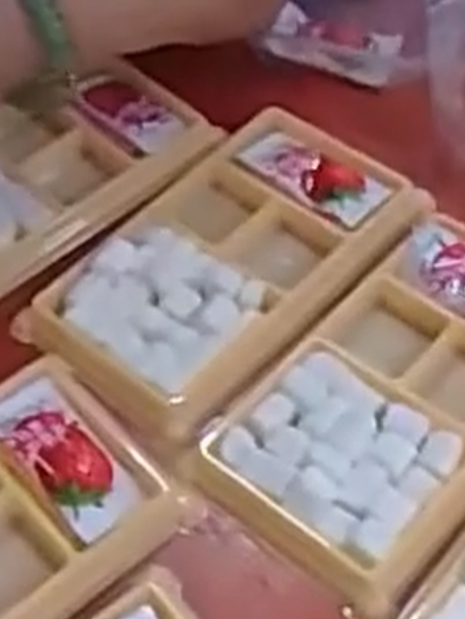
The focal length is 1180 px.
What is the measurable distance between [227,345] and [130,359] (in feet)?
0.107

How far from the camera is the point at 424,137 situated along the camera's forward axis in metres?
0.459

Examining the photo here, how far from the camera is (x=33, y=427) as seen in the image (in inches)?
14.49

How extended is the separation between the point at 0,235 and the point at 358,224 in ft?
0.424

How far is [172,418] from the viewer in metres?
0.375

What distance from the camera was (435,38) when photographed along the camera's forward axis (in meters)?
0.456

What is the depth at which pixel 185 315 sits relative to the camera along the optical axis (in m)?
0.397

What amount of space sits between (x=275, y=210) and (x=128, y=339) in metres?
0.078

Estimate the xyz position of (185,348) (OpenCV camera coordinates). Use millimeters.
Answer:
(-16, 13, 389)

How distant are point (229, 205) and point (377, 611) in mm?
164

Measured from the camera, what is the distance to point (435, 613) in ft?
1.068

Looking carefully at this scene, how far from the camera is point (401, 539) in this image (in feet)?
1.105

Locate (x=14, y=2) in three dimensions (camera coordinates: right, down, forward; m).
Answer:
(-0.070, -0.099, 0.376)

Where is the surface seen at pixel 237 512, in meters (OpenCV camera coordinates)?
(0.001, 0.061, 0.353)

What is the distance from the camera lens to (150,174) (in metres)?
0.441

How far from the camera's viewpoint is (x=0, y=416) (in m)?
0.374
